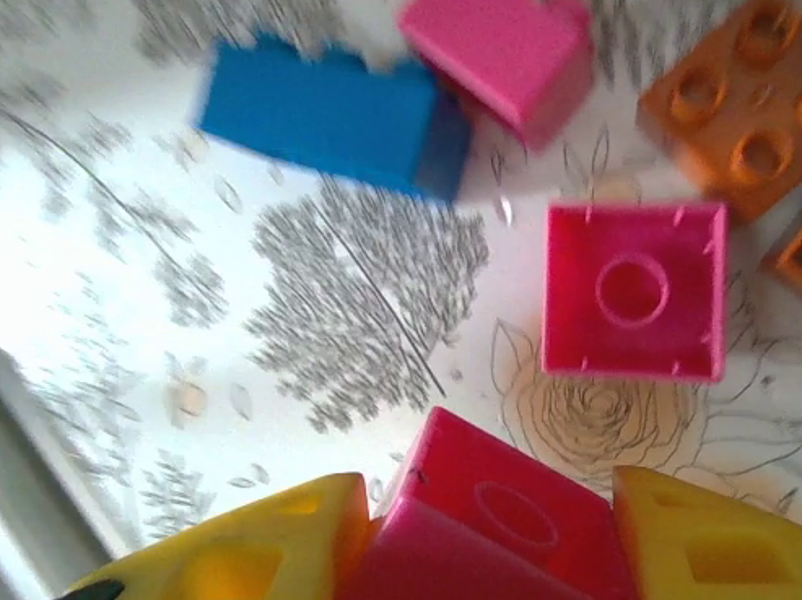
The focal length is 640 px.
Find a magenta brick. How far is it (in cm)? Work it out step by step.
Location: (635, 272)
Edge pixels: (545, 288), (722, 292)
Apparent size = sqrt((722 - 545)**2 + (292 - 288)**2) = 177 px
True size ~ 3.1 cm
Distance from the camera = focal length * true size / apparent size = 640 * 3.1 / 177 = 11.2 cm
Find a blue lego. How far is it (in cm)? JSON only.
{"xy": [389, 130], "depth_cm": 11.7}
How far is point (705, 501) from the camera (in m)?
0.083
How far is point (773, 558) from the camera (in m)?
0.069
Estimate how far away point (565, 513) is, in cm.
8.2
